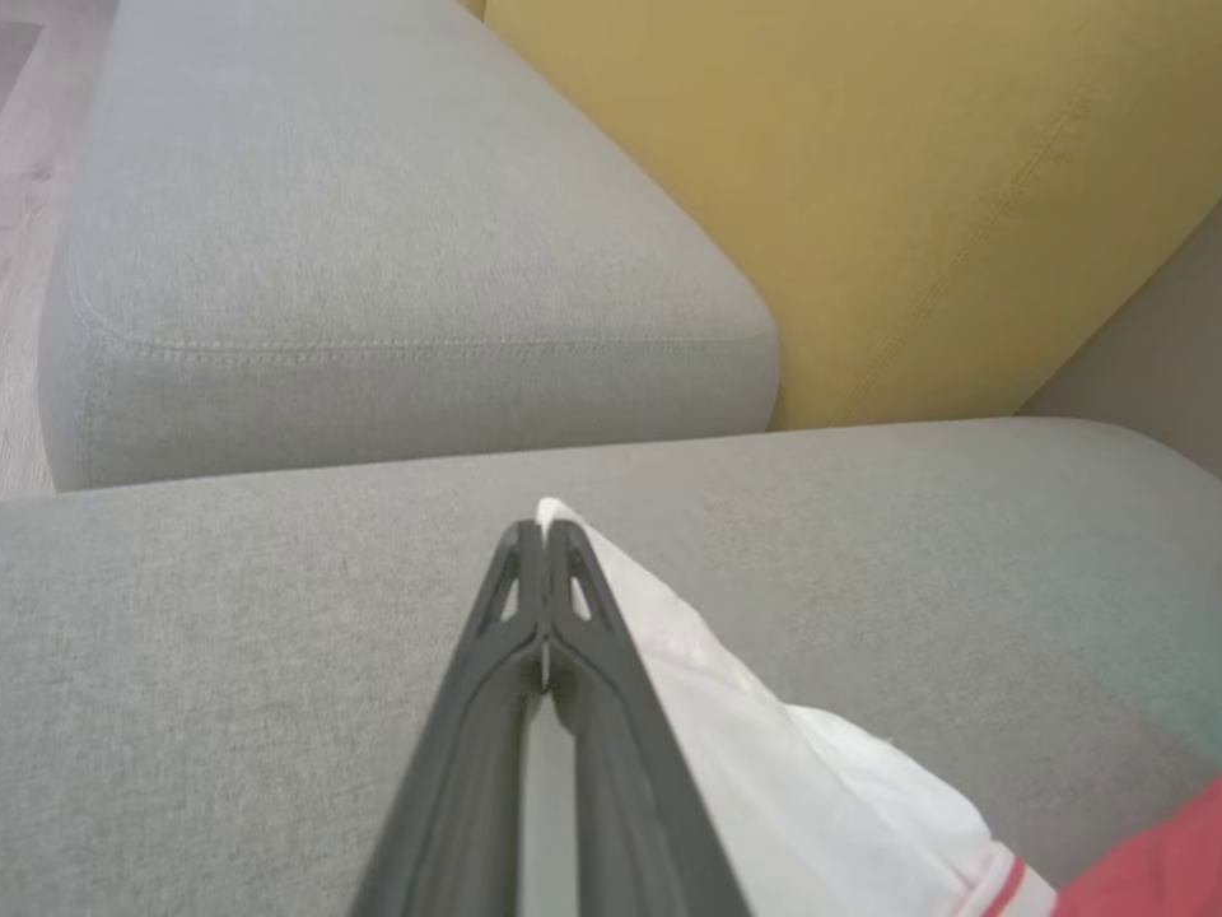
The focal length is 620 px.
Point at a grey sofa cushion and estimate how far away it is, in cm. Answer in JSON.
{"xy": [385, 275], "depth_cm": 40.6}
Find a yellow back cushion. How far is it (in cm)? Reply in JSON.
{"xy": [945, 163], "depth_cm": 45.9}
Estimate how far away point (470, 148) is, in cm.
54.7
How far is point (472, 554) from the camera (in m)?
0.244
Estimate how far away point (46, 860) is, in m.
0.145
